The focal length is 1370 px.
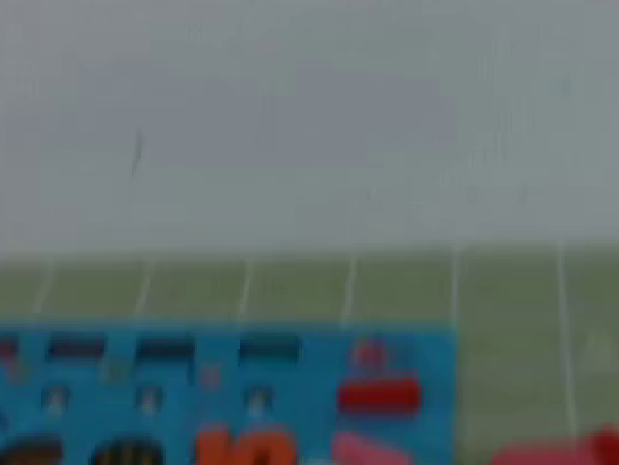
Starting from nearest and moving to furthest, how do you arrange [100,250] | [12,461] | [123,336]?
[12,461], [123,336], [100,250]

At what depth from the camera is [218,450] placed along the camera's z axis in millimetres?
514

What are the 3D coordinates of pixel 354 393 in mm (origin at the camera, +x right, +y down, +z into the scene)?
(18, 64, 539)

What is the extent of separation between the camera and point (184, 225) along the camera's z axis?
0.647 meters

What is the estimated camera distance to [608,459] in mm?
496

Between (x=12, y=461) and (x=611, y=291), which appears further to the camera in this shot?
(x=611, y=291)

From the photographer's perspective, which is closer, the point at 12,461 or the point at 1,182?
the point at 12,461

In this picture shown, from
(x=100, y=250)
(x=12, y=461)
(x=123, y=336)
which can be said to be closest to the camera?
(x=12, y=461)

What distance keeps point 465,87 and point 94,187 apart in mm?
178

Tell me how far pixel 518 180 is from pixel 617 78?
0.212 feet

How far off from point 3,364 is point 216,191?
0.126 metres

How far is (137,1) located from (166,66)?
0.032m

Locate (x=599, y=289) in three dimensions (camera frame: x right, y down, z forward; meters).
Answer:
(0.129, 0.025, 0.603)

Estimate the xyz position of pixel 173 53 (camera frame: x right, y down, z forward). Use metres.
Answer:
(-0.059, -0.078, 0.601)

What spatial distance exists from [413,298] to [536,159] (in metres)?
0.084

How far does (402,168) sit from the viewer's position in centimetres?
62.3

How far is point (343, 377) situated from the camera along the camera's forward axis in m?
0.555

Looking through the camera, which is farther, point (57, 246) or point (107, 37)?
point (57, 246)

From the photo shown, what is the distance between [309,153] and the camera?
2.043 ft

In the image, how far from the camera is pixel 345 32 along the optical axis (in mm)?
590

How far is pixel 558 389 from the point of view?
1.798 ft

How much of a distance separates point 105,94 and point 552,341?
0.224 metres

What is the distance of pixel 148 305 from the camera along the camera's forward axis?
619 millimetres
